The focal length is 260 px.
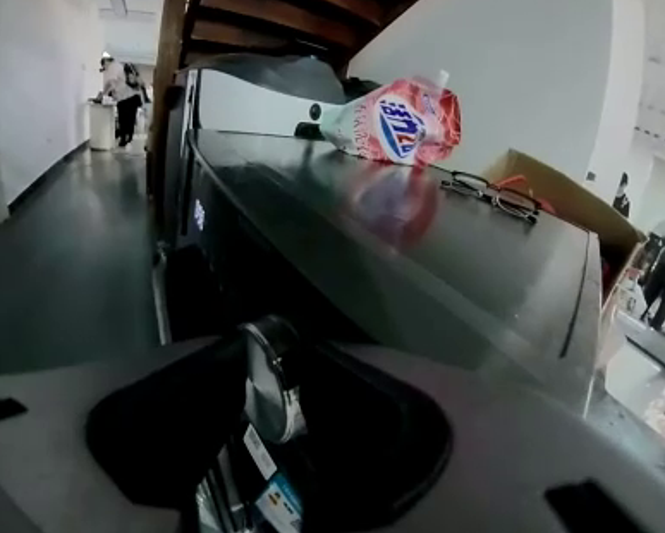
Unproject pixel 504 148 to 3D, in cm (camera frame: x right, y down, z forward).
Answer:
(92.5, -55.5, 119.8)

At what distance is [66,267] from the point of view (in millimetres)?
969

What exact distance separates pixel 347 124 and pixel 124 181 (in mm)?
2734

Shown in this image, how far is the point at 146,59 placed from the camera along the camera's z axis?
2556 mm

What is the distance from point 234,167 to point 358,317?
17.2 centimetres

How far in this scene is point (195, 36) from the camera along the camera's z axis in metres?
1.041

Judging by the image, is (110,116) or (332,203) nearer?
(332,203)

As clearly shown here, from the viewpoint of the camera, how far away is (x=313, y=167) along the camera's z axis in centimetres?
28.7

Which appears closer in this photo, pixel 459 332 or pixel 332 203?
pixel 459 332

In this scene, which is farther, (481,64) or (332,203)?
(481,64)

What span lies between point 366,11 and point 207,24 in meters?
1.055

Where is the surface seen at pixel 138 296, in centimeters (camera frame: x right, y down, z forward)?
(-92.2, 19.0, 105.4)

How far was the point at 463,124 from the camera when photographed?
1299mm

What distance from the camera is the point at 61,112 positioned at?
1600 millimetres

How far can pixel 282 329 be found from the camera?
122 millimetres

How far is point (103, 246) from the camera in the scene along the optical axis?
1209mm

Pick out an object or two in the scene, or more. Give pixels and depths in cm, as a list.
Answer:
- washing machine (408, 269): 14.1 cm

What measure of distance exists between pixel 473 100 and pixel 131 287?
207.4 centimetres
